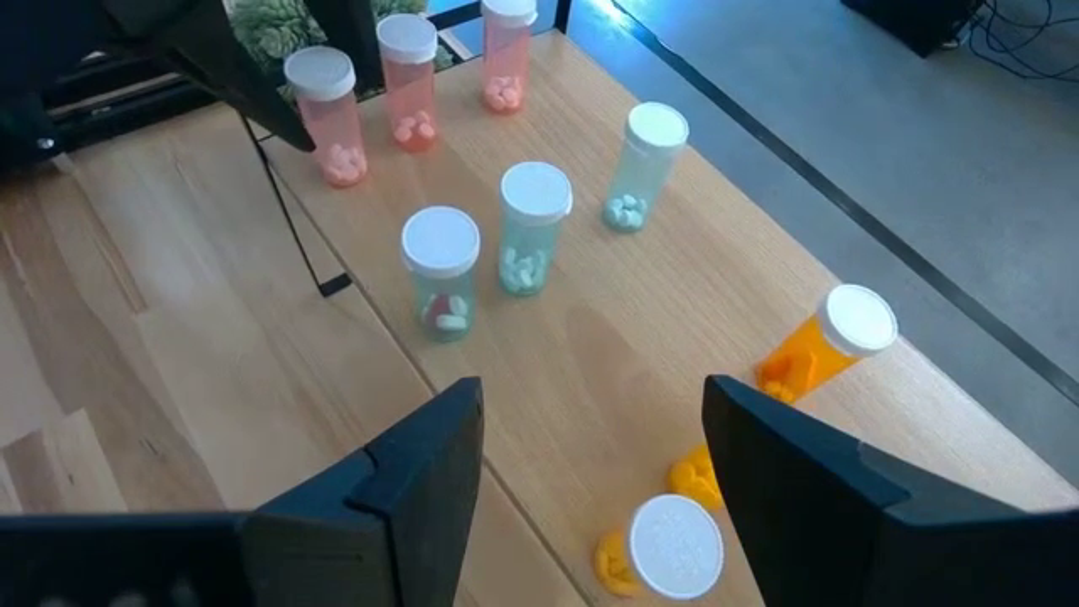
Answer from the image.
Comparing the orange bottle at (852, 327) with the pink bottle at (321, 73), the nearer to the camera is the orange bottle.
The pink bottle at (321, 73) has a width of 24 mm.
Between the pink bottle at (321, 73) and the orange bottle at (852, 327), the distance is 239 mm.
